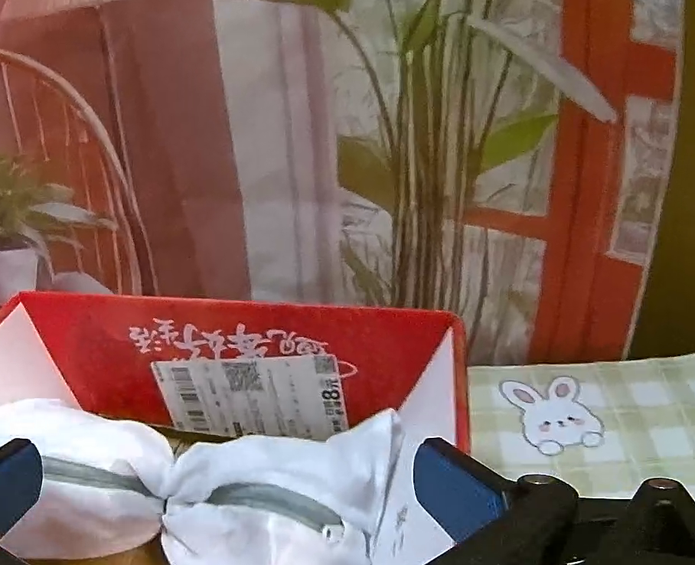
What's the z-distance of the white label located at column 252, row 394 from the camera? I need it in cm. A rough figure will do. Reply in plain English.
Answer: Looks like 38 centimetres.
Depth of the green checked cloth located at column 661, row 425 from the viewer? I need it in cm. A rough figure will do. Reply in plain English.
Answer: That's 42 centimetres.
What's farther from the viewpoint: point column 404, row 346 or point column 319, row 220? Reply in plain English.
Answer: Point column 319, row 220 is further.
Tell me if point column 654, row 469 is beyond 90 centimetres from the camera.
Answer: no
Quick one: depth of point column 188, row 173? I need it in cm. A rough figure will do. Reply in plain English.
Answer: About 52 centimetres.
Guess how far point column 502, row 182 is from the lens. I need it in cm. A rough figure will do. Reply in plain English.
Answer: Estimated at 47 centimetres.
Which one's further back, point column 687, row 435 or point column 65, row 458? Reply in plain English.
Answer: Point column 687, row 435 lies farther out.
